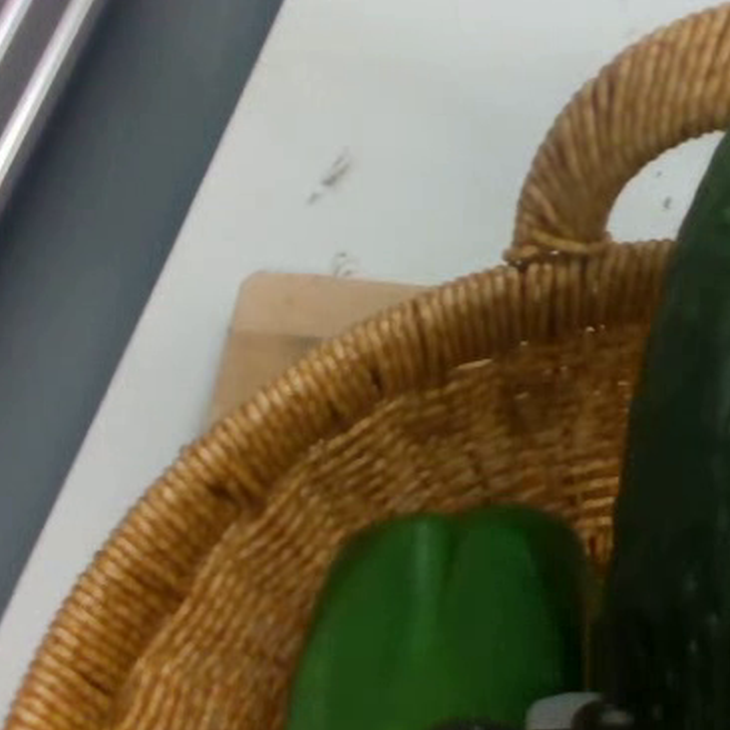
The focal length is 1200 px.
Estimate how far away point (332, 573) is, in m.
0.26
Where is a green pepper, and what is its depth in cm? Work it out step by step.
Pixel: (417, 667)
Edges: (288, 712), (583, 548)
Apparent size = sqrt((583 - 288)^2 + (712 - 548)^2) = 338 px
Actual size ≈ 6.8 cm
Distance = focal length * actual size / apparent size = 1200 * 6.8 / 338 = 24.1 cm
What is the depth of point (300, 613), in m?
0.28
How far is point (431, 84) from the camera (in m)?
0.37
